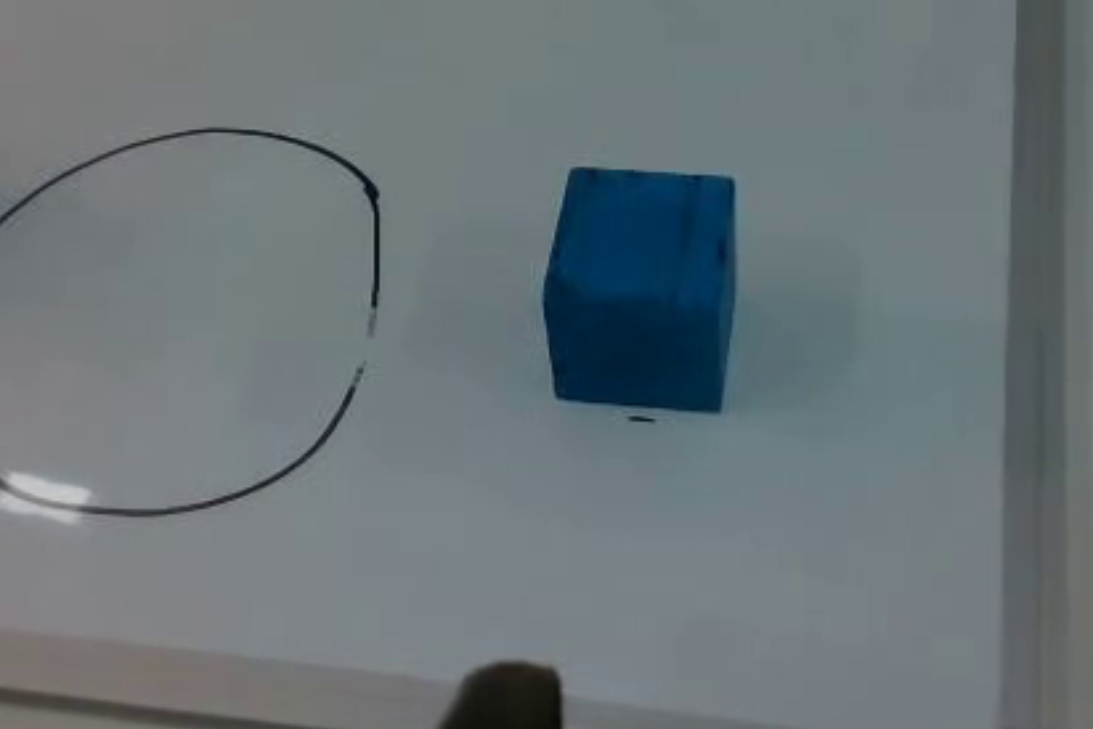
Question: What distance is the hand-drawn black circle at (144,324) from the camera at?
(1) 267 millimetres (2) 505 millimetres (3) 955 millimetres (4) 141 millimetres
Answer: (2) 505 millimetres

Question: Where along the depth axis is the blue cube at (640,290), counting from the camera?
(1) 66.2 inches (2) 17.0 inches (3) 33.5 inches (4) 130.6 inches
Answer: (2) 17.0 inches

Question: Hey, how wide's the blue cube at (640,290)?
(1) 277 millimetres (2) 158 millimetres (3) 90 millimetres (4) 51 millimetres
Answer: (4) 51 millimetres

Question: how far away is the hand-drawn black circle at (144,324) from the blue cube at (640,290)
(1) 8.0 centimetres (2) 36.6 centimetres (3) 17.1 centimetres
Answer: (3) 17.1 centimetres

